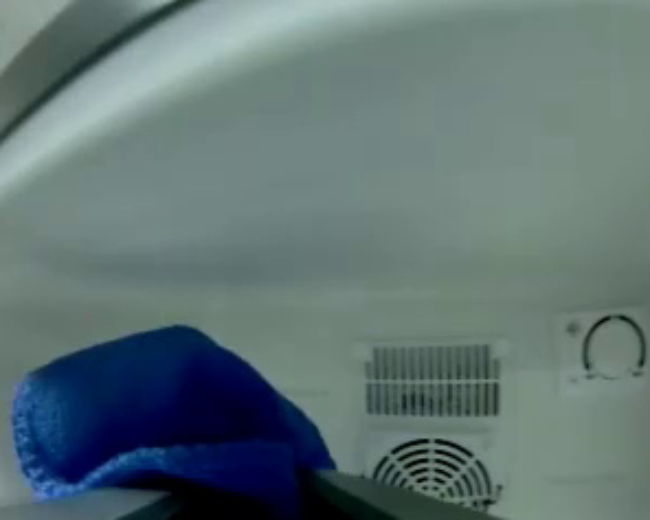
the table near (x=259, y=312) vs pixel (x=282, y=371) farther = not in the image
d(pixel (x=532, y=472), the blue cloth near (x=183, y=422)) (centimeters) = 22.4
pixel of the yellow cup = yellow cup not visible
